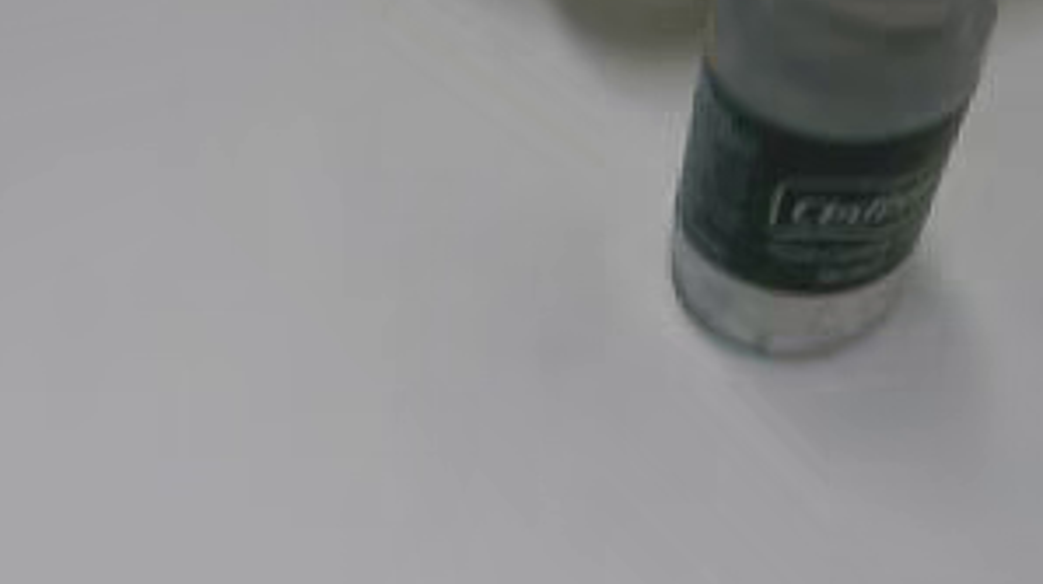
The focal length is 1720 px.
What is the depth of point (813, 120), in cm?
36.6
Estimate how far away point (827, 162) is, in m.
0.375
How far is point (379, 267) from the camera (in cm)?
44.9
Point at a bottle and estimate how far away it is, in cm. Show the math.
Position in the image: (852, 26)
Opposite edges: (717, 5), (982, 54)
Size in the image = sqrt((982 - 717)**2 + (54 - 5)**2) = 269 px
Actual size ~ 5.6 cm
Depth = focal length * actual size / size in the image = 1720 * 5.6 / 269 = 35.8 cm
